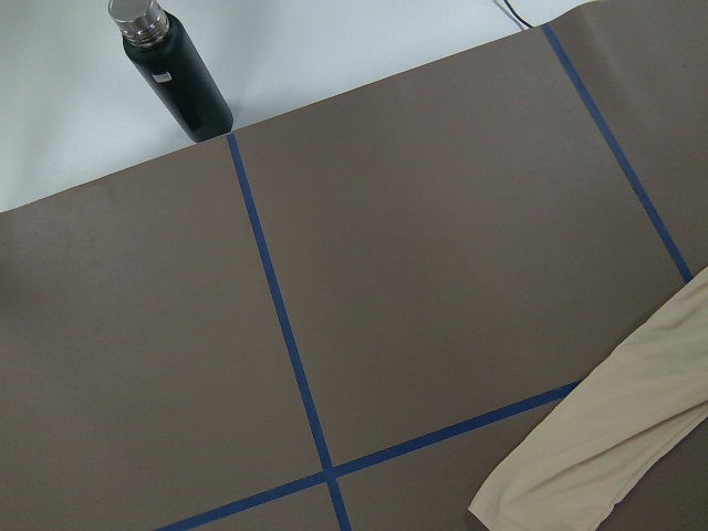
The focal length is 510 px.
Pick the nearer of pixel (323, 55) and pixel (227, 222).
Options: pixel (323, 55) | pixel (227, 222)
pixel (227, 222)
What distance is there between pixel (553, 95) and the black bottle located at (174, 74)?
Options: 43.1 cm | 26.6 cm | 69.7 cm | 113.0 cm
43.1 cm
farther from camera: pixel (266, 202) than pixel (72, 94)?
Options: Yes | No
No
